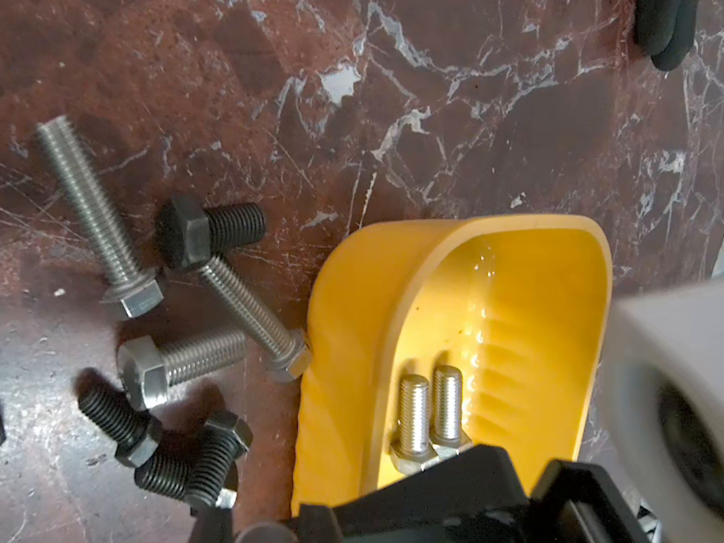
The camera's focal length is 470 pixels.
<question>Give the depth of the yellow storage box @ 504,287 relative to the camera. I need it in centimetres.</question>
<answer>Around 30.4 cm</answer>
<question>Now find how far the yellow storage box @ 504,287 is from pixel 418,454. I need it in centimetres.</question>
<answer>Around 10.6 cm</answer>
<question>Is pixel 258,198 at a shallower depth than pixel 418,454? Reply YES or NO.</question>
<answer>YES</answer>
<question>What's the camera's distance to pixel 93,514? I need it in centimetres.</question>
<answer>Around 17.1 cm</answer>
